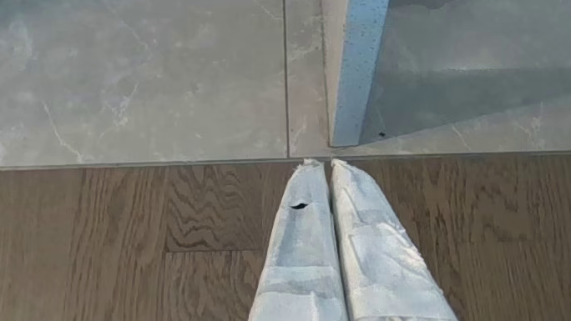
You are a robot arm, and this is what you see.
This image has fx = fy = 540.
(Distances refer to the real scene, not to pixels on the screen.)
Now find how far point (111, 118) is from point (447, 119).

19.6 inches

Depth to point (137, 99), please.

32.7 inches

If you measured straight from point (96, 199) to point (325, 41) with a ruler, what would you get?

16.5 inches

